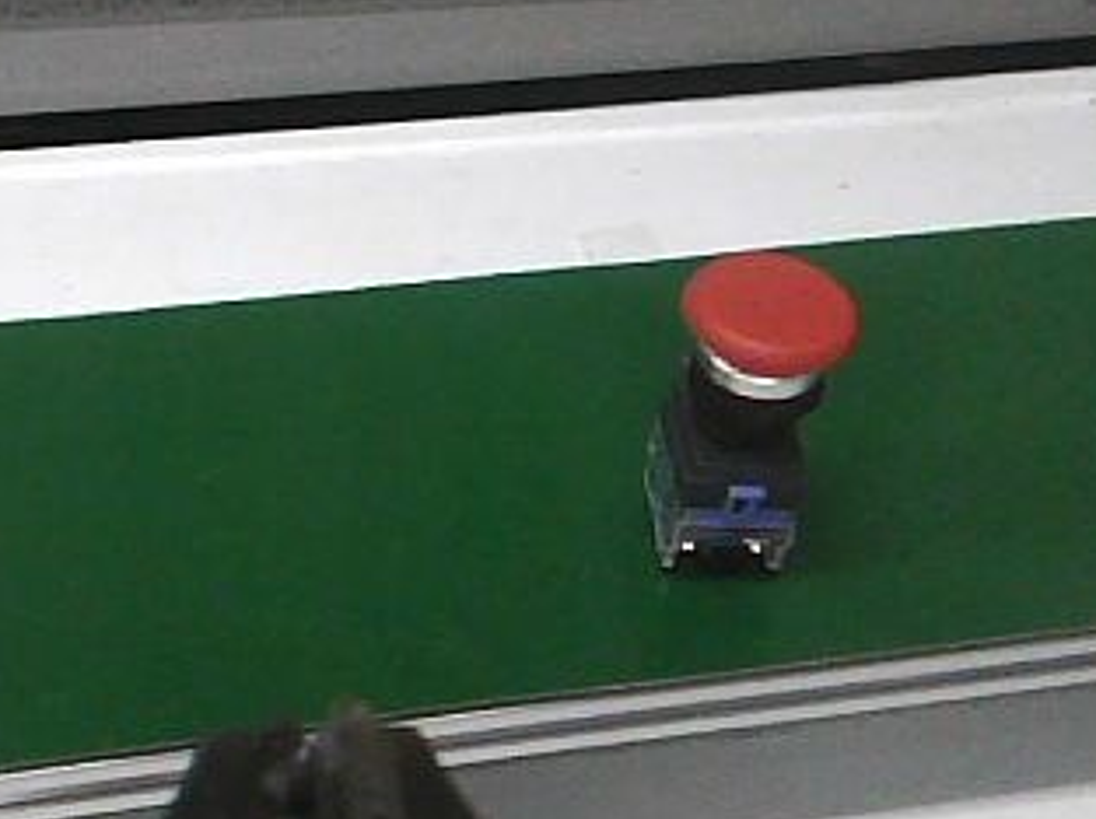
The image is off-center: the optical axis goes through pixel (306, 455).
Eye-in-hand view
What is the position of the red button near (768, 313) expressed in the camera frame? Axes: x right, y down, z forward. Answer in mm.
(106, -32, 397)
